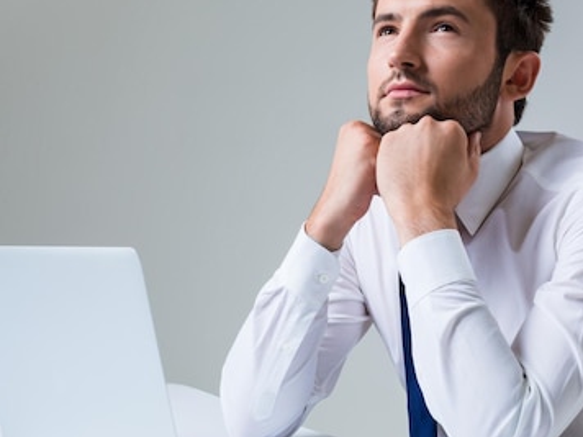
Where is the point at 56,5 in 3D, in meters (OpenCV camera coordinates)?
(-0.80, -0.73, 4.23)

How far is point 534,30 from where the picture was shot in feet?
6.76

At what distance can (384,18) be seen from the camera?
1.96 meters

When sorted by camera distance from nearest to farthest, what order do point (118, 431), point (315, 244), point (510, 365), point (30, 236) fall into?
point (118, 431), point (510, 365), point (315, 244), point (30, 236)

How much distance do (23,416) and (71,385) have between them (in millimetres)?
133

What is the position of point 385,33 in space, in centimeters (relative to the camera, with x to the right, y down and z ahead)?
(15, -30, 197)

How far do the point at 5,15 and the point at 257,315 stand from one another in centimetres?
271

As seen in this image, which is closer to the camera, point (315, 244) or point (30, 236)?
point (315, 244)

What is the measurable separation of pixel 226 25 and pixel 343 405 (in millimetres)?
1359

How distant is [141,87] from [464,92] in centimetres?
244

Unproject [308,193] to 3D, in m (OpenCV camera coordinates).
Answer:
(0.06, -0.08, 4.20)

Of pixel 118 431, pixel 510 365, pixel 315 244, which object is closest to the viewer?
pixel 118 431

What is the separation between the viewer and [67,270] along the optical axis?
1.19 m

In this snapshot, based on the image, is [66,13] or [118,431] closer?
[118,431]

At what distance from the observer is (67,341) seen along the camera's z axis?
1217 mm

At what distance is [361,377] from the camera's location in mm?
4216

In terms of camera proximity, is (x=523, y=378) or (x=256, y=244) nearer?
(x=523, y=378)

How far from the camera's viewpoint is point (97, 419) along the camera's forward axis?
122cm

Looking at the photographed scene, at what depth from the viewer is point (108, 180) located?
13.8ft

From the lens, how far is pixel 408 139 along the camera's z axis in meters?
1.76

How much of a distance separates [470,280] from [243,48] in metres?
2.80

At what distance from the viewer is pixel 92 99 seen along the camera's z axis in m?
4.20

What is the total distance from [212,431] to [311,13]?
103 inches
